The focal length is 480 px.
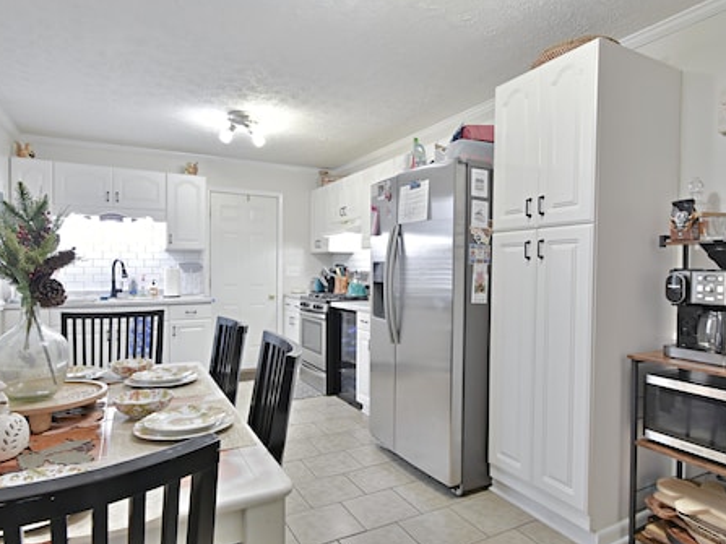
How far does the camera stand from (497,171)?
2.54 meters

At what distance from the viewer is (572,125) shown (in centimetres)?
211

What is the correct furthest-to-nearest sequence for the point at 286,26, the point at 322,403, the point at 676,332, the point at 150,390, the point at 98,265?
the point at 98,265
the point at 322,403
the point at 286,26
the point at 676,332
the point at 150,390

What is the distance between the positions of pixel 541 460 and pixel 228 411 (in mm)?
1505

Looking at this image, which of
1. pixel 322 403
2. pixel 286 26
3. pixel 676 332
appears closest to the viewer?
pixel 676 332

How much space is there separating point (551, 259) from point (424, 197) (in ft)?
2.75

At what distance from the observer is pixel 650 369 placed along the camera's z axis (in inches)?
83.2

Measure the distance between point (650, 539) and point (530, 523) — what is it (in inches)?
20.4

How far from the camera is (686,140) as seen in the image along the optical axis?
230 cm

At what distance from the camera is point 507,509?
2429 mm

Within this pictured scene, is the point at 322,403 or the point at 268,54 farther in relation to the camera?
the point at 322,403

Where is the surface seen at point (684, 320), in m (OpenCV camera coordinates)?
(1.37, 0.21, 1.97)

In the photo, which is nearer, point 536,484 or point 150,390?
point 150,390

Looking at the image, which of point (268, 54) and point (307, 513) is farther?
point (268, 54)

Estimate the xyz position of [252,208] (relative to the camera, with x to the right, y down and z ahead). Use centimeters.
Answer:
(-127, -74, 575)

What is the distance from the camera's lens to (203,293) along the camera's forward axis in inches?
215

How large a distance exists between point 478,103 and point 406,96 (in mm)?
544

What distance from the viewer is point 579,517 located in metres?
2.08

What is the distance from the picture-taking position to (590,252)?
2.02 m

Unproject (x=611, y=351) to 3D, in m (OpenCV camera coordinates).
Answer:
(1.10, 0.35, 2.07)

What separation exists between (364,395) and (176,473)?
338 cm

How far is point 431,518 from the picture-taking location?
2344 mm

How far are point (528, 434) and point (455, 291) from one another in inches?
31.3
